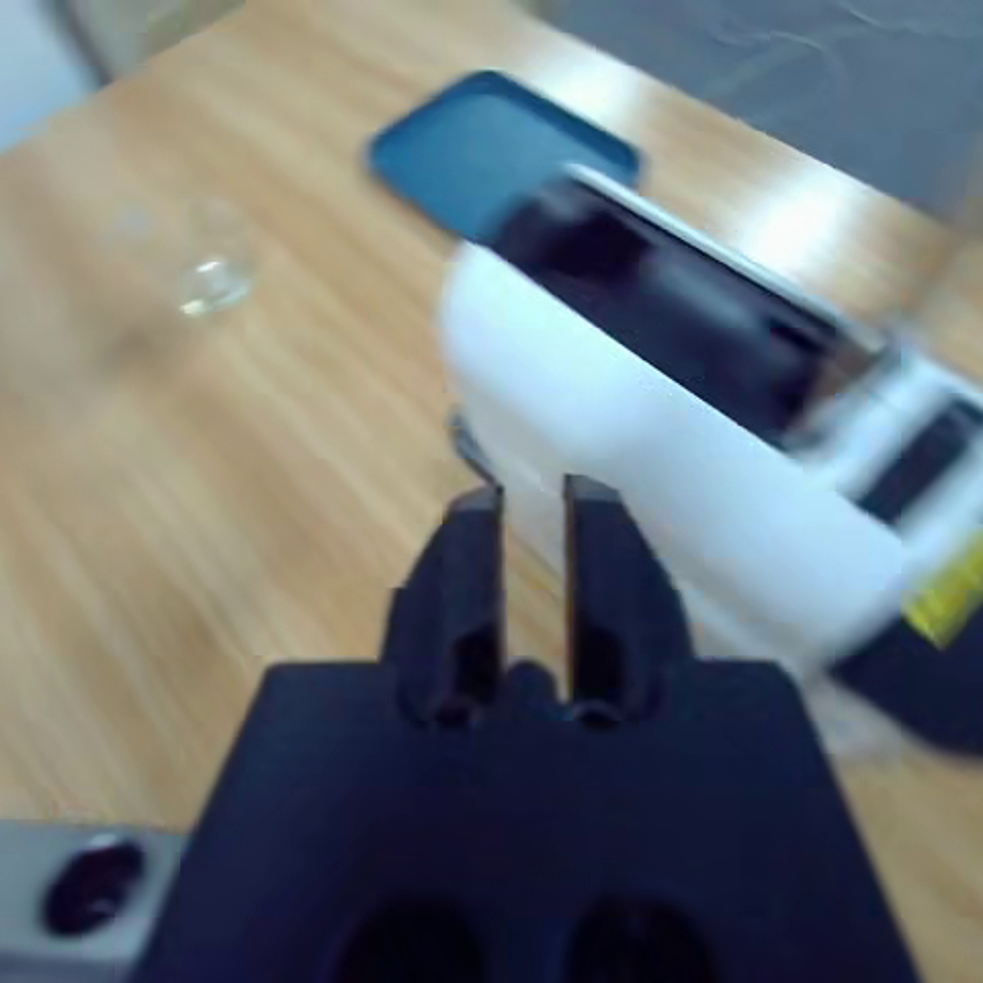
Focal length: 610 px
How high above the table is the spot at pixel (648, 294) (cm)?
approx. 21.9 cm
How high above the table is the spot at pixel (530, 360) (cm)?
approx. 20.1 cm
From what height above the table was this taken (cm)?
approx. 37.9 cm
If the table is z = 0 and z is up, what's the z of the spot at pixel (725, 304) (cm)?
approx. 21.9 cm
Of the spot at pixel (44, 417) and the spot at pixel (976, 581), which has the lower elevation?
the spot at pixel (44, 417)
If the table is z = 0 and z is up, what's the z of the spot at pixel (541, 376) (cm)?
approx. 19.9 cm
